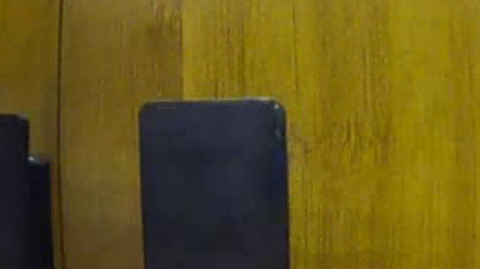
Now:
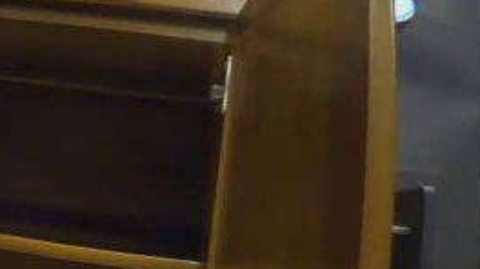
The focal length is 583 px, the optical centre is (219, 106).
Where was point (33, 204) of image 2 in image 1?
hidden
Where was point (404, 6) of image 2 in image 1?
out of view
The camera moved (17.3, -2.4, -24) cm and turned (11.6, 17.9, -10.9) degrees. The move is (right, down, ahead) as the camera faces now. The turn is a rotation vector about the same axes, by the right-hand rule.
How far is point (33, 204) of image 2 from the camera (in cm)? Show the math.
In image 1: hidden, so can't triangulate
Estimated depth ~ 83.4 cm
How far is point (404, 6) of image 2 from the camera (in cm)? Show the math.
In image 1: out of view, so can't triangulate
Estimated depth ~ 126.8 cm
